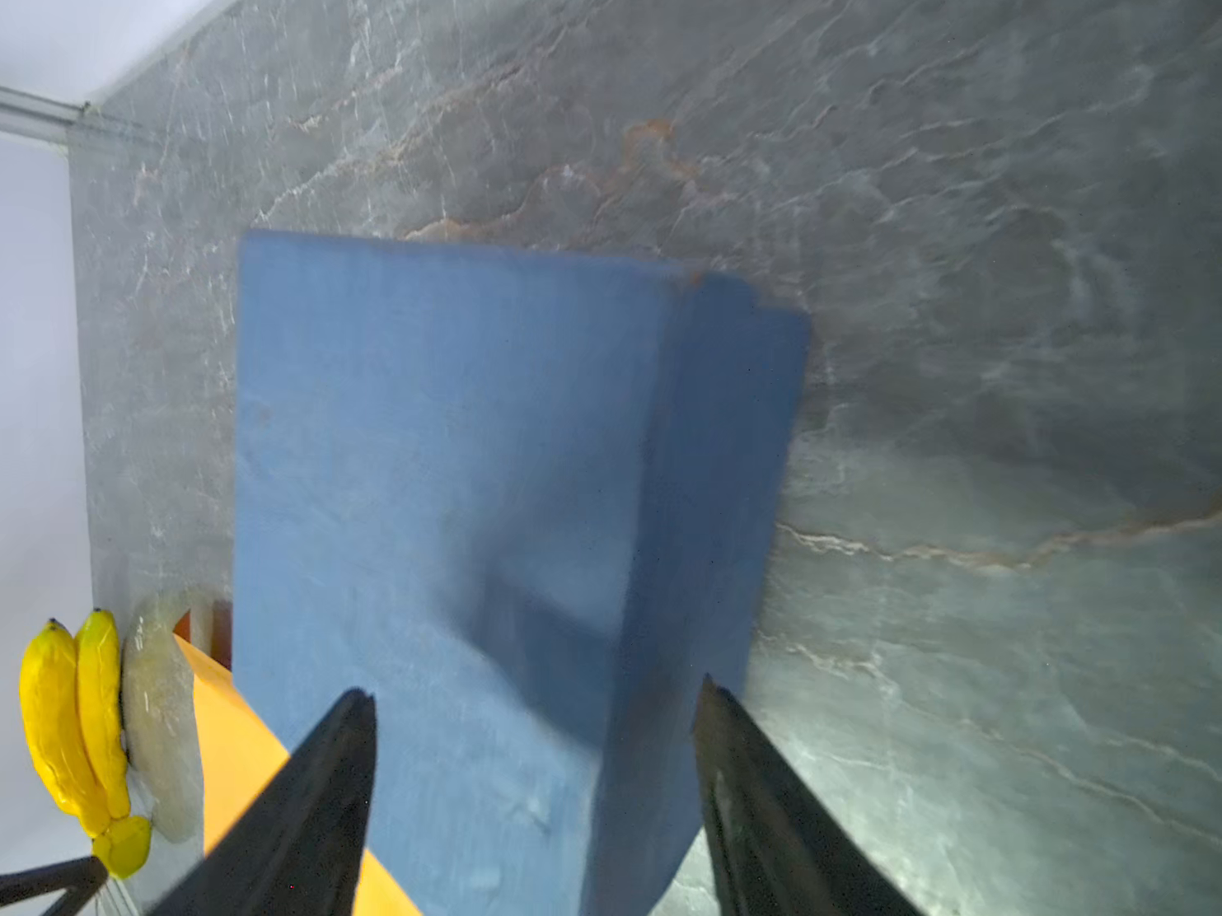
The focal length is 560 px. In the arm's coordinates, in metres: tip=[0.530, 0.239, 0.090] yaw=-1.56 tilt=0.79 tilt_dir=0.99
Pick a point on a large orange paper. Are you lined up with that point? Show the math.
Large orange paper: at (241, 753)
Going straight down, the gripper lands at: (528, 720)
Error right in the picture ≈ -0.308 m
Error up in the picture ≈ -0.178 m
Picture right, in the arm's axes = (cos(yaw), sin(yaw)) = (cos(-1.56), sin(-1.56)) = (0.011, -1.000)
Picture up, in the arm's axes = (-sin(yaw), cos(yaw)) = (1.000, 0.011)
Move = error right * picture right + error up * picture up = -0.308 * (0.011, -1.000) + (-0.178) * (1.000, 0.011) = (-0.181, 0.306) m
New position = tip + move = (0.530, 0.239) + (-0.181, 0.306) = (0.349, 0.545) m
Distance to move = sqrt((-0.181)^2 + 0.306^2) = 0.356 m
Lined up (within 0.02 m)? 0.356 >= 0.02, so no
